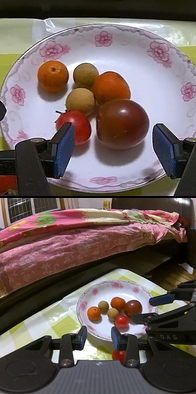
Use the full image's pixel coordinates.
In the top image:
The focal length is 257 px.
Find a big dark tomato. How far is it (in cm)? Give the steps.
Position in the image: (122, 124)
Endpoints: (122, 98), (122, 150)
Size in pixels = 150 - 98 = 52 px
Actual size: about 3.9 cm
Depth = focal length * actual size / size in pixels = 257 * 3.9 / 52 = 19.3 cm
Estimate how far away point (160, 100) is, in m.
0.236
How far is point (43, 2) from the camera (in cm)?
31.9
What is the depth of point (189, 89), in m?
0.226
